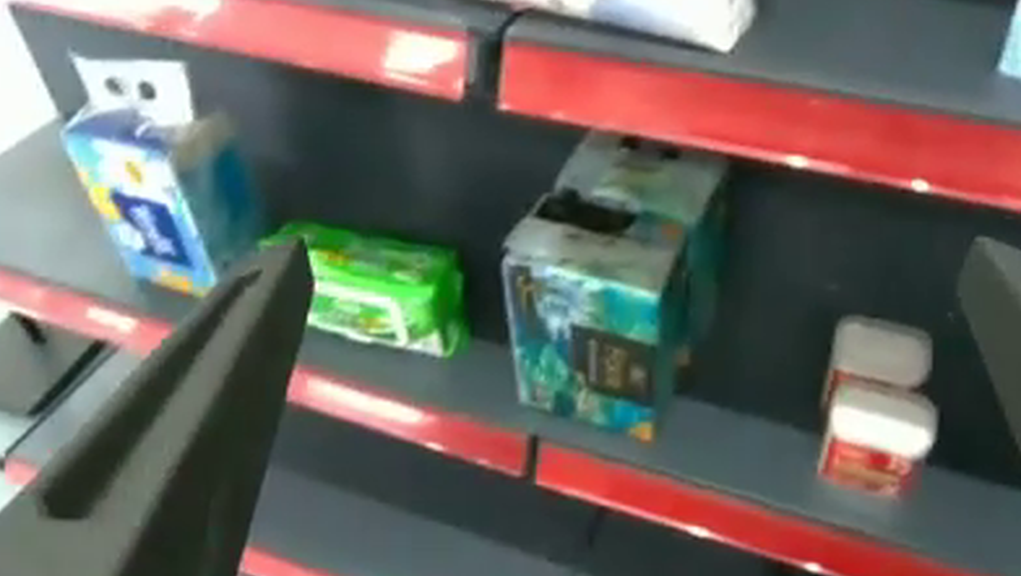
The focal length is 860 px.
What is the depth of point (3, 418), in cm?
126.6
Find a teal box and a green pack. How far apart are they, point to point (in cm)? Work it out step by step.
Teal box: pixel (165, 173), depth ≈ 75.7 cm
Green pack: pixel (384, 282), depth ≈ 77.0 cm
Offset across the image ≈ 21.3 cm
Depth offset = 77.0 − 75.7 = 1.3 cm
Total distance = √(offset across the image² + depth offset²) = √(21.3² + 1.3²) = 21.3 cm
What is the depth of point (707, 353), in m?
0.827
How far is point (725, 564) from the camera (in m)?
1.025
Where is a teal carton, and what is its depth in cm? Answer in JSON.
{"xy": [610, 251], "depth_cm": 66.6}
